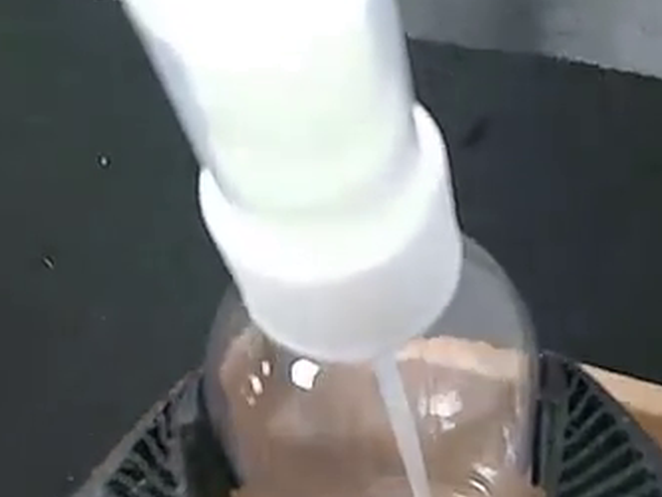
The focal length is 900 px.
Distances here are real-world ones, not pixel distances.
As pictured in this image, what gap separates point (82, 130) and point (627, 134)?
170 mm

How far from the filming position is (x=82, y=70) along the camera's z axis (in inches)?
12.50

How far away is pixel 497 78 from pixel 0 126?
161 mm

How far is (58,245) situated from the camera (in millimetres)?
269

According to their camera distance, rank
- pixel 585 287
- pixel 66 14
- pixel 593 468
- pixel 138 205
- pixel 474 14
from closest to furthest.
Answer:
pixel 593 468 < pixel 585 287 < pixel 138 205 < pixel 66 14 < pixel 474 14

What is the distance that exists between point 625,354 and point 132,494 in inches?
5.57

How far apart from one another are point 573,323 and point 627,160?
59 millimetres

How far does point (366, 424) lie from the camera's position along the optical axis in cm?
10.7

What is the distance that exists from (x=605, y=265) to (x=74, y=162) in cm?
16.5

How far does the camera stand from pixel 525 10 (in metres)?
0.40

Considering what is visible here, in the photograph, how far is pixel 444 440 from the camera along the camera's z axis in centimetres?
11.0

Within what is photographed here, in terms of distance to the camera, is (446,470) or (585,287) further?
(585,287)

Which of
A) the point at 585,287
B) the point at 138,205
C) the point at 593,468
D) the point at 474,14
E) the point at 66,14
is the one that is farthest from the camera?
the point at 474,14

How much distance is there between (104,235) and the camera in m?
0.27

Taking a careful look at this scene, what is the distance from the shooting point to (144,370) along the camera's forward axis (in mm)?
236

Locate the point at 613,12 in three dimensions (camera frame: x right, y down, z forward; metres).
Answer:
(0.124, -0.104, 0.388)

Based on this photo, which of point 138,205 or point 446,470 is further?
point 138,205

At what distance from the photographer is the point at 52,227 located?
0.27 meters

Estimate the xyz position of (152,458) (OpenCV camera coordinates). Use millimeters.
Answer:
(-22, 26, 113)

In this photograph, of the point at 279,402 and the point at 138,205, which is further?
the point at 138,205

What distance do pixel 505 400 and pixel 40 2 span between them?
0.29 metres

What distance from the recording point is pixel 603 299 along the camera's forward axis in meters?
0.22

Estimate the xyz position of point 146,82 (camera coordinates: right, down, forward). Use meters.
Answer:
(-0.060, -0.055, 0.307)
